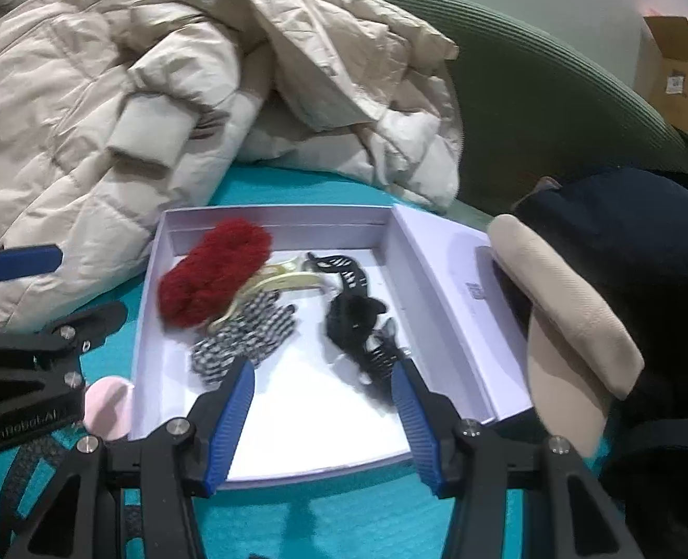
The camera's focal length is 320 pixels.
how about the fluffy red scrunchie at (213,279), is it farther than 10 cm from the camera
yes
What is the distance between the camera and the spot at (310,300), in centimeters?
around 29 cm
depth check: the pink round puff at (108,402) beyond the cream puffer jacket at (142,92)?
no
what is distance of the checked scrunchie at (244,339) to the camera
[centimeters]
around 23 cm
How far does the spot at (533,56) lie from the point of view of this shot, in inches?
around 13 in
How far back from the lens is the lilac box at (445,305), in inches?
around 10 in
